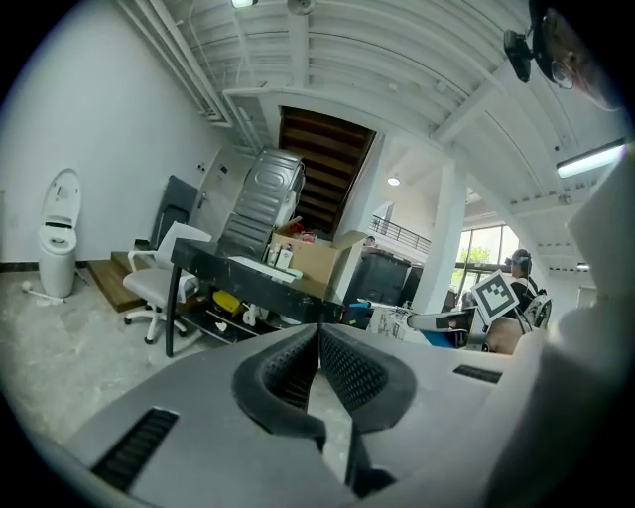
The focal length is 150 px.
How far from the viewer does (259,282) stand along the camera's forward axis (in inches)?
27.97

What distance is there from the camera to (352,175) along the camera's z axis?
2248mm

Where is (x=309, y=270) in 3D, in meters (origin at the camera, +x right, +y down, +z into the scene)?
(-0.079, 0.141, 1.230)

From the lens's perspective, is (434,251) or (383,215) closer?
(434,251)

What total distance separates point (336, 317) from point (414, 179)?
2.87 metres

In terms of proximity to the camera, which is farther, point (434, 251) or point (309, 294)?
point (434, 251)

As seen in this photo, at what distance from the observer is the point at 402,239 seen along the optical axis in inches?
122.46

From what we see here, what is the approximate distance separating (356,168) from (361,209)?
1.06 metres

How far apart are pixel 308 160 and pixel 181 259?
2.25m

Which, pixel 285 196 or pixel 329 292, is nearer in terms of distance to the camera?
pixel 329 292

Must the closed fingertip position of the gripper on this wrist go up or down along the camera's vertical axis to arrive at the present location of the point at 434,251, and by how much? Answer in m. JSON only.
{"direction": "up", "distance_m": 0.075}

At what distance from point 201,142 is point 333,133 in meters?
2.24

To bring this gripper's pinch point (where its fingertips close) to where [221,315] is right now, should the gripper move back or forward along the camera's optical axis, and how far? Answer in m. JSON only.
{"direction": "forward", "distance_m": 0.926}

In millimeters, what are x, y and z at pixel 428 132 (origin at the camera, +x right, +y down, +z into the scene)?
(1305, -1446, 1256)

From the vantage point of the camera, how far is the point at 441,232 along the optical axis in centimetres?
140.7

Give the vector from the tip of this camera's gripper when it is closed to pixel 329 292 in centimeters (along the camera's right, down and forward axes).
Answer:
(6.6, 20.0, 84.6)

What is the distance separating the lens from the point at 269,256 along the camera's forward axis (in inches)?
48.13

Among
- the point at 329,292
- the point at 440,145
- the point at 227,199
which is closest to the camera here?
the point at 329,292

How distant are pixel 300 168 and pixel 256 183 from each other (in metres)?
0.52

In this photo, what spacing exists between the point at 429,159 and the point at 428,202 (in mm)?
1271

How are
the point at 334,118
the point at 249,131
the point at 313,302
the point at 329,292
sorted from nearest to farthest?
the point at 313,302 < the point at 329,292 < the point at 334,118 < the point at 249,131

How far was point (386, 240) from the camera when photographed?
3.17 metres

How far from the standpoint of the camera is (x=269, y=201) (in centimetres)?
147.7

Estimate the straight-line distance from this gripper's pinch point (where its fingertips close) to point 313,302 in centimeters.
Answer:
63.2

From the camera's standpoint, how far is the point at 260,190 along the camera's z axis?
4.811 ft

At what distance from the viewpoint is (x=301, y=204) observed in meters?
3.04

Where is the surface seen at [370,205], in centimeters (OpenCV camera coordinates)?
(54.5, -50.0, 148.7)
